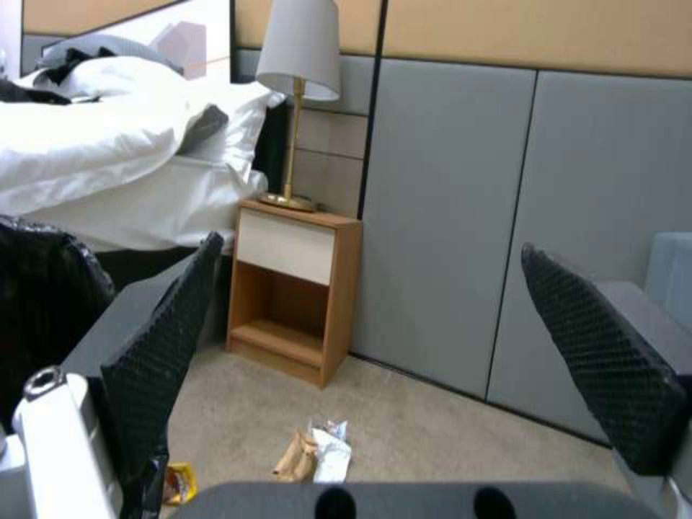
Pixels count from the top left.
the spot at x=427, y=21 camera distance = 1.23 m
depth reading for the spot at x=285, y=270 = 1.15 m
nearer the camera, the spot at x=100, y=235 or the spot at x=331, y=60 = The spot at x=100, y=235
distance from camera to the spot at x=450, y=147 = 1.23 m
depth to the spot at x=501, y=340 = 1.23 m
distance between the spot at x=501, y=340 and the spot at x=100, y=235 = 1.20 m
